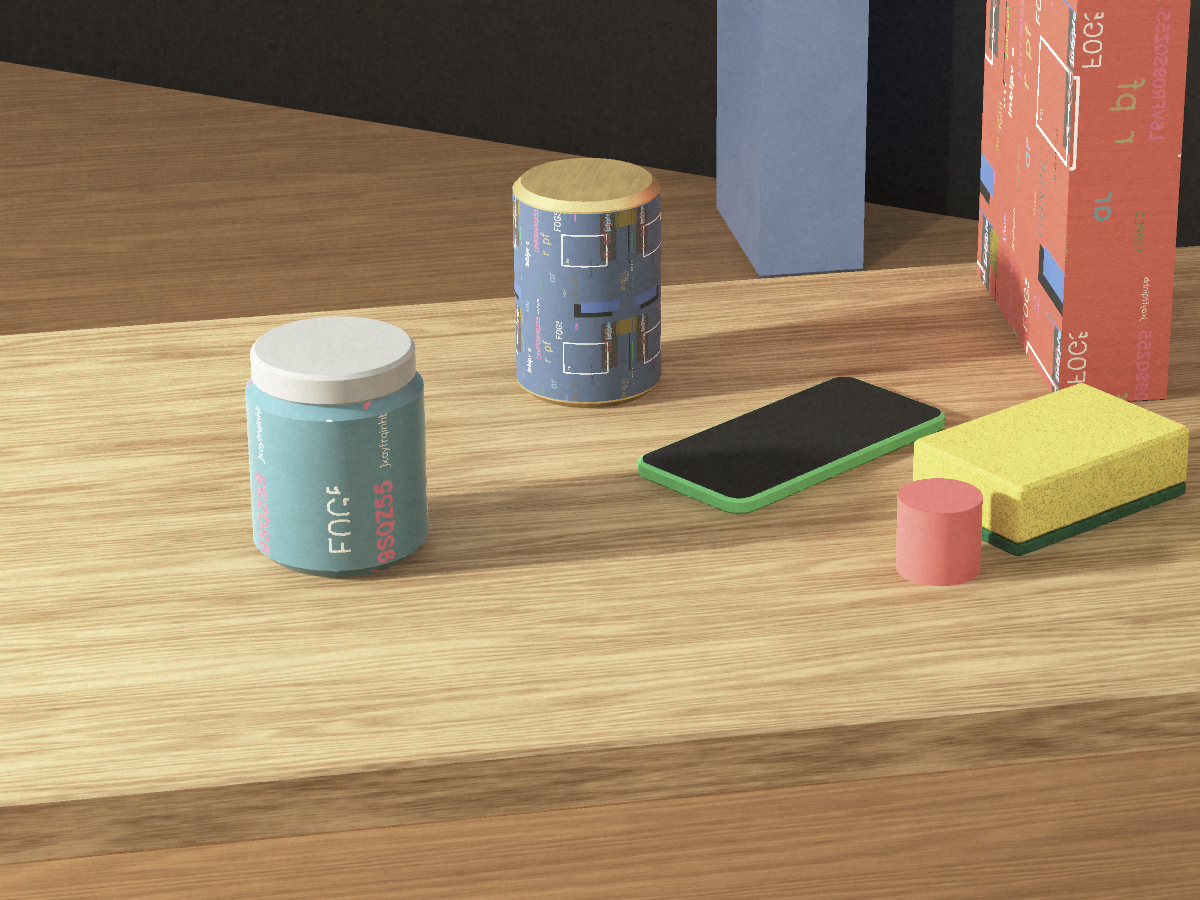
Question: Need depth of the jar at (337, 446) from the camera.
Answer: Around 1.53 m.

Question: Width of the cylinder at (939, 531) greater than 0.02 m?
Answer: Yes.

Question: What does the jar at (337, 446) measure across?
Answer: Around 0.08 m.

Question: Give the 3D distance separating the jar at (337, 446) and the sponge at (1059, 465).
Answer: Around 0.33 m.

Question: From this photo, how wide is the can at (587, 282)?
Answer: Around 0.07 m.

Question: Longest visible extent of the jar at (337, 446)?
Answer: Around 0.12 m.

